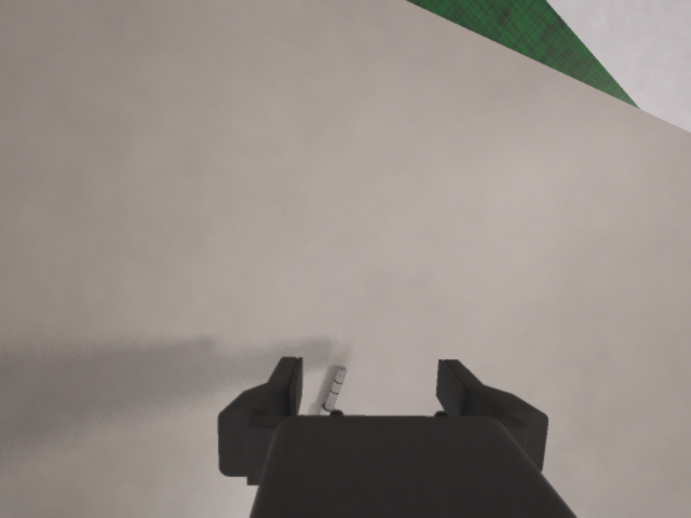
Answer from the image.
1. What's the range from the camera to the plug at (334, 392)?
Around 203 millimeters
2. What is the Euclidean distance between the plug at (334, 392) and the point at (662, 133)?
Around 278 millimeters
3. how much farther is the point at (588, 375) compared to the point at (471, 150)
Around 31 millimeters
